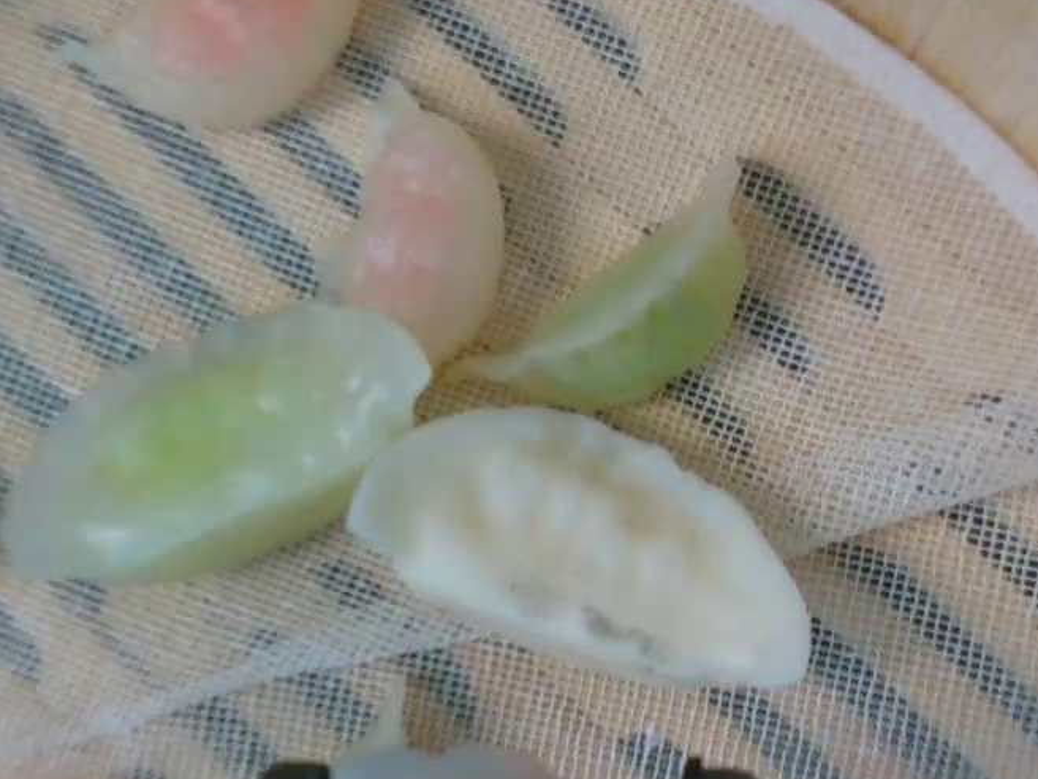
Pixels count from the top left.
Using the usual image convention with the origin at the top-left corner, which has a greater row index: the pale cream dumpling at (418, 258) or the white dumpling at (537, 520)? the white dumpling
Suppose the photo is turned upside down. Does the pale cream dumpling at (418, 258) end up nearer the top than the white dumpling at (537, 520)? no
